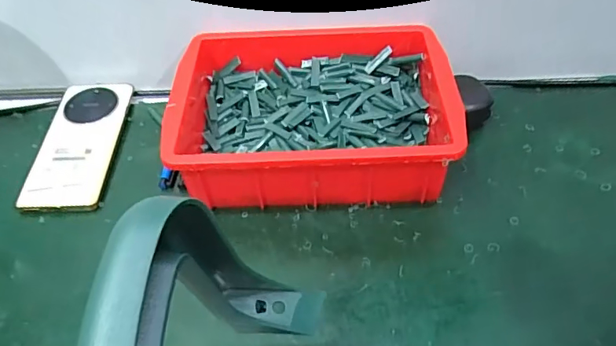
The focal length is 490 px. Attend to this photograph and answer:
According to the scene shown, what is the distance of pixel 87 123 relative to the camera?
0.507 m

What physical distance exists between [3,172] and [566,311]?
521 millimetres

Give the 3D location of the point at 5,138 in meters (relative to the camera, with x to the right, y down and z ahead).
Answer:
(-0.322, -0.037, 0.518)

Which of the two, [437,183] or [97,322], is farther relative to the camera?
[437,183]

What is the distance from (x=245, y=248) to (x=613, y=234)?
0.306 m

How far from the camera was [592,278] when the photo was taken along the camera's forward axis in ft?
1.246

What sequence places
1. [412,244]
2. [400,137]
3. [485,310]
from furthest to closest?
[400,137], [412,244], [485,310]

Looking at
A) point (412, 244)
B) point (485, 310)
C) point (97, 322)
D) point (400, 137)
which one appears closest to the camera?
point (97, 322)

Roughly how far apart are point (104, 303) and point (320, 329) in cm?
23.3

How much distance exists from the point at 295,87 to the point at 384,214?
166 millimetres

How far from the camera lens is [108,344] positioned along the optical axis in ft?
0.473

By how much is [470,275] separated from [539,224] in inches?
3.18

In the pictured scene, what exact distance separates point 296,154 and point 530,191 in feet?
0.694

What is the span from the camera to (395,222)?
1.379ft

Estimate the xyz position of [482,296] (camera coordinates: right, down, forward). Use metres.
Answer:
(0.134, 0.095, 0.372)

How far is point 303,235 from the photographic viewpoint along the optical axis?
41.7 centimetres

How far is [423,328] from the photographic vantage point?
357 mm

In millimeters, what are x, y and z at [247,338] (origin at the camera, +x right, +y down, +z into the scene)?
(-45, 121, 356)

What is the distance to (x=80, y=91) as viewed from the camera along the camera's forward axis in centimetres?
52.9

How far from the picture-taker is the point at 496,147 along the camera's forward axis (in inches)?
18.48

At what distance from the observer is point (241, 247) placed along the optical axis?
41.0 centimetres

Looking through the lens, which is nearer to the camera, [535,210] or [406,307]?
[406,307]

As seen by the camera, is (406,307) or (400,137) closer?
(406,307)
